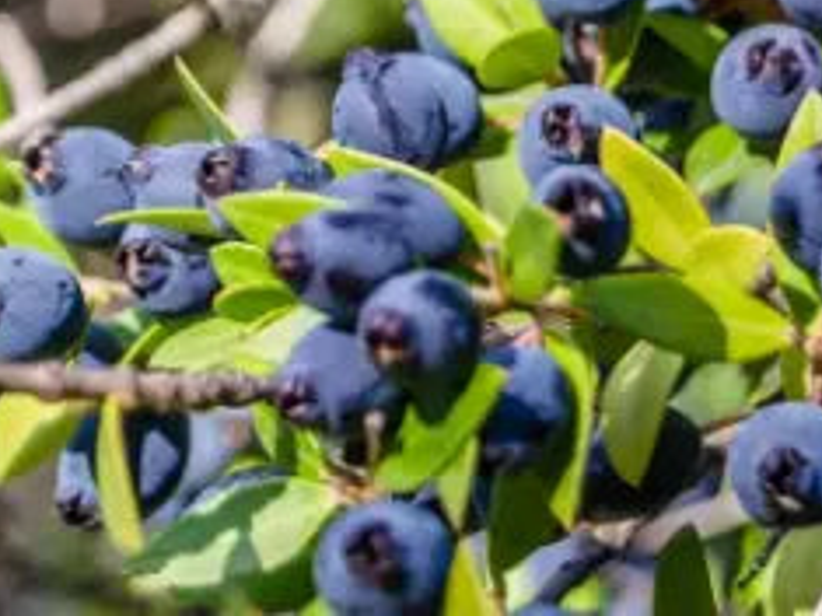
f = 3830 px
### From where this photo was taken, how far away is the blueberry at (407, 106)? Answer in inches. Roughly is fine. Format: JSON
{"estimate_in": 11}

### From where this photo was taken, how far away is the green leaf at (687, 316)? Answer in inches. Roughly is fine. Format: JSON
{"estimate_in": 10}

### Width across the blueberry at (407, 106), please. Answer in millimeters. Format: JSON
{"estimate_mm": 8}

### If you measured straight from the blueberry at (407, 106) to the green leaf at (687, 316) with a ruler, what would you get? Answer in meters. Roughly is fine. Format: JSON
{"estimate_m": 0.03}

